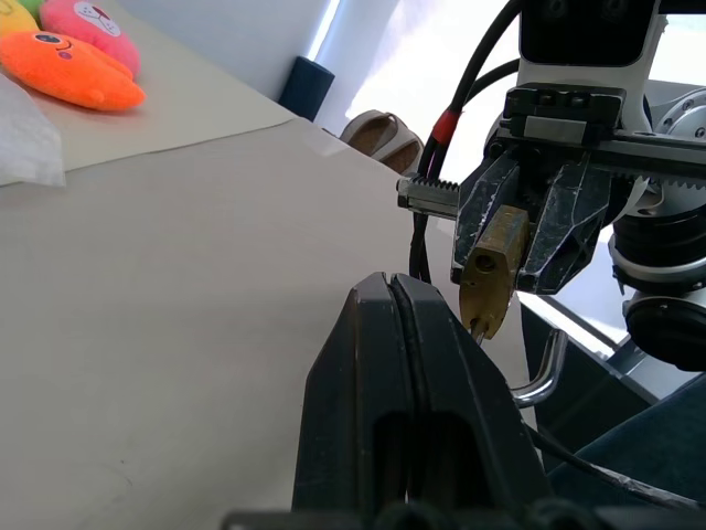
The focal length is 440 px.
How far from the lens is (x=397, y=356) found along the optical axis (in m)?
0.067

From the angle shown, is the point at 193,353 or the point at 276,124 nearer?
the point at 193,353

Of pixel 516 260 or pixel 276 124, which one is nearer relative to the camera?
pixel 516 260

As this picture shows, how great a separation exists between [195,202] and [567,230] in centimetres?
30.7

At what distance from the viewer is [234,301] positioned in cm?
27.9

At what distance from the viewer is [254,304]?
286mm

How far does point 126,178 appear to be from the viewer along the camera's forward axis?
1.104 ft

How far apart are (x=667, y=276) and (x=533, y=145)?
213 mm

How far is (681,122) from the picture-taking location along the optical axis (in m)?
0.213

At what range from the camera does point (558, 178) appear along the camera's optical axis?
0.134 meters

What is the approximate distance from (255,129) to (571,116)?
490 mm

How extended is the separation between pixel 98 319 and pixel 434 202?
180 mm

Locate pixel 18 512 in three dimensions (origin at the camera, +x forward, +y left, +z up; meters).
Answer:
(0.144, 0.112, -0.082)

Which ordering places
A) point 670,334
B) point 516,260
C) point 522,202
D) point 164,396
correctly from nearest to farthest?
point 516,260 < point 522,202 < point 164,396 < point 670,334

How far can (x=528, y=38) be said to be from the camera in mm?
158

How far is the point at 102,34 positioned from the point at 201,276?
0.353 meters

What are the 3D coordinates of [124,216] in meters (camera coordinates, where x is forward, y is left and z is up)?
(0.298, 0.158, 0.034)

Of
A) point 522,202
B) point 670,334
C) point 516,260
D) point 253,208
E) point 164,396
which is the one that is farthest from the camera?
point 253,208

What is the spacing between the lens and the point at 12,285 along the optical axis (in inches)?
8.38

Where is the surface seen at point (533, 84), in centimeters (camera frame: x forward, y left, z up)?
(15.8, -6.6, 6.7)

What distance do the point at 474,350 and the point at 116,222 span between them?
285mm

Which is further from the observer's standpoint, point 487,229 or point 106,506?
point 106,506

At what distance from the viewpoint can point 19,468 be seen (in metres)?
0.154
